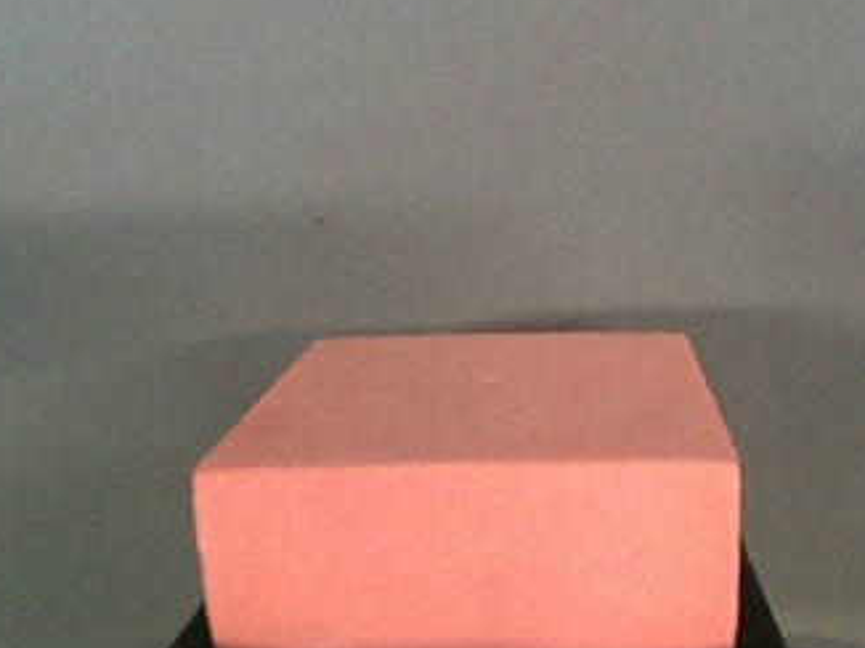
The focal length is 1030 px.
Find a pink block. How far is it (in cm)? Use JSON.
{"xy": [470, 537], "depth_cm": 11.5}
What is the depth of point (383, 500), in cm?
11.5
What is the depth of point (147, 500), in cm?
22.4
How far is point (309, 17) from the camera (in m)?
0.20
